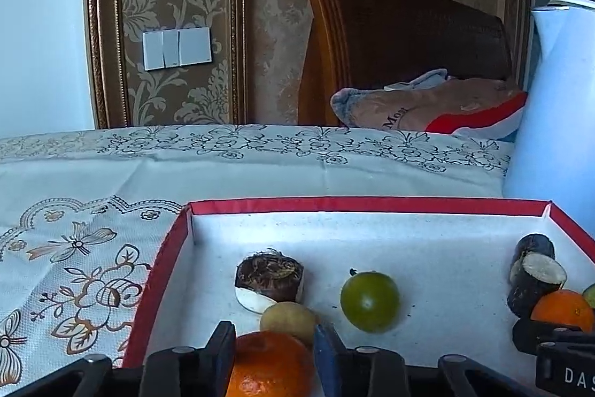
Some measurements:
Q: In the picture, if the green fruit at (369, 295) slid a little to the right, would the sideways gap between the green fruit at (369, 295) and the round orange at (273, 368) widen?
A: Yes
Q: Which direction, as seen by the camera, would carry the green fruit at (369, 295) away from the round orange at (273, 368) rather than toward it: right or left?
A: Right
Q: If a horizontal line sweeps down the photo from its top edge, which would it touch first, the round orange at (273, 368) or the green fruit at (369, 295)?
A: The green fruit
